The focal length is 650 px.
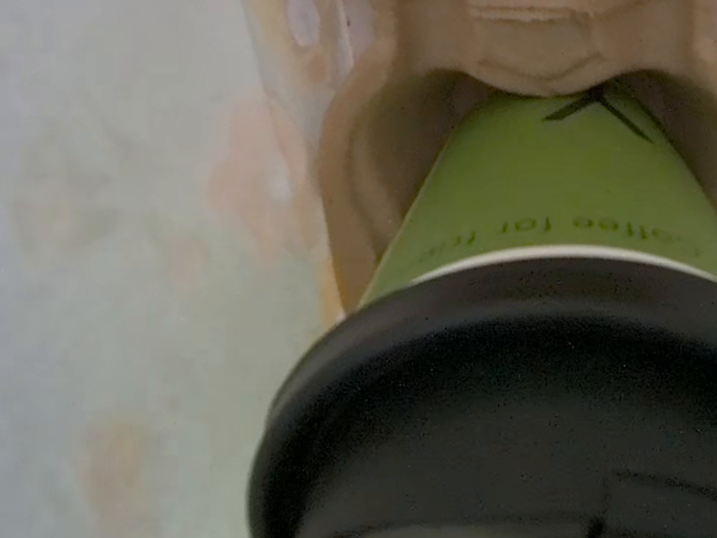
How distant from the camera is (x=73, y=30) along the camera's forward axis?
0.201 m

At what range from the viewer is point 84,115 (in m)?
0.213

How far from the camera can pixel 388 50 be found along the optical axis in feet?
0.425

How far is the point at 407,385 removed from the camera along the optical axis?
7.4cm

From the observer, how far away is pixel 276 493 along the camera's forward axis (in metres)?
0.087

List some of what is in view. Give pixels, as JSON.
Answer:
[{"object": "lidded green coffee cup", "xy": [553, 193]}]

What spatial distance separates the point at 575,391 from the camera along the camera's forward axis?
6.4 cm

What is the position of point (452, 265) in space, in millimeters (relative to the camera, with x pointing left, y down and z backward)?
(-12, 0, -80)

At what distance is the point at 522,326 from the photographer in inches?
2.63

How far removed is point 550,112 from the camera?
118 millimetres
